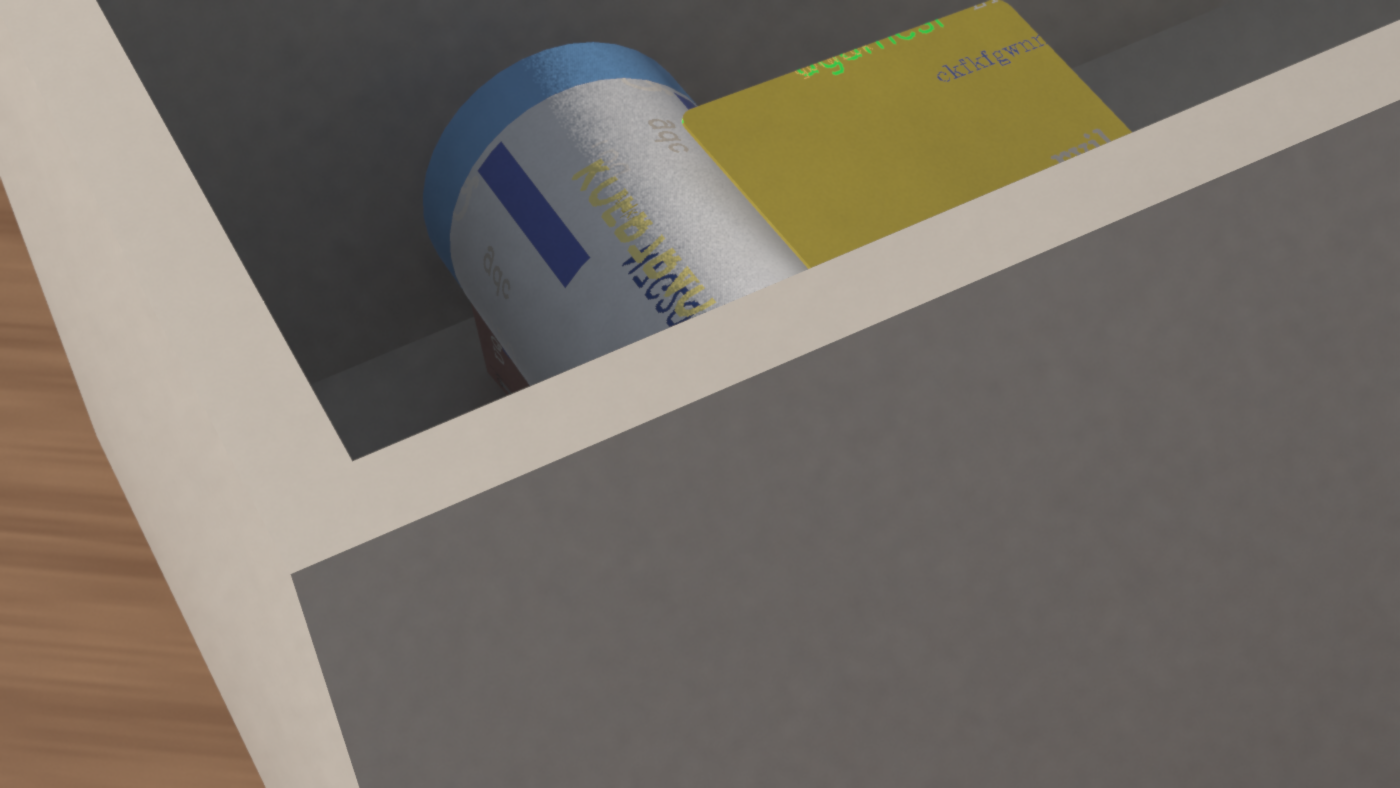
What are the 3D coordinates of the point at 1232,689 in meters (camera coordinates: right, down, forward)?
(0.086, 0.048, 0.536)

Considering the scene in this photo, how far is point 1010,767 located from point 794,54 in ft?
0.876

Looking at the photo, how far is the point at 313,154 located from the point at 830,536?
0.272 meters

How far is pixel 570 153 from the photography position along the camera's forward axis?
0.646 m

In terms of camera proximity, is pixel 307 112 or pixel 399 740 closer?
pixel 399 740

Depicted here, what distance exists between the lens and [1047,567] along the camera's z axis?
19.42 inches

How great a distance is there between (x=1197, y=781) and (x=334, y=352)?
269 mm

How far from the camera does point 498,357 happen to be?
0.732 metres

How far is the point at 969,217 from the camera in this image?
1.486 ft

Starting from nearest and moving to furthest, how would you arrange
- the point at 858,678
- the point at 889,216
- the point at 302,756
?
1. the point at 858,678
2. the point at 302,756
3. the point at 889,216

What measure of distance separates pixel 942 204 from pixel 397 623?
0.732 ft

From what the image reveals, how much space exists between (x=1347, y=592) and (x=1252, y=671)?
20mm

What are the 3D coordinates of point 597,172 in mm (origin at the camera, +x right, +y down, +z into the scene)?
(-20, -43, 640)

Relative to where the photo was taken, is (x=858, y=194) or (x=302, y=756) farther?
(x=858, y=194)

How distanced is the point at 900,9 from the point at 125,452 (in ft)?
0.685

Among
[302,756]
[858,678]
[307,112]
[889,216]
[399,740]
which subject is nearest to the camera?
[399,740]

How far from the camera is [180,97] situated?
0.683 m

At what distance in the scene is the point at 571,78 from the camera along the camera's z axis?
0.663 metres

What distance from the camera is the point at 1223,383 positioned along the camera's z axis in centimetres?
48.3

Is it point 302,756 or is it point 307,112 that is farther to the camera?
point 307,112

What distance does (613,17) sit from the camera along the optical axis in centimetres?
72.1

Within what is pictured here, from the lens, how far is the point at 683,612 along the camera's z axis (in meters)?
0.463

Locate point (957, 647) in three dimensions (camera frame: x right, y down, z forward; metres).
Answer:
(0.038, 0.038, 0.496)
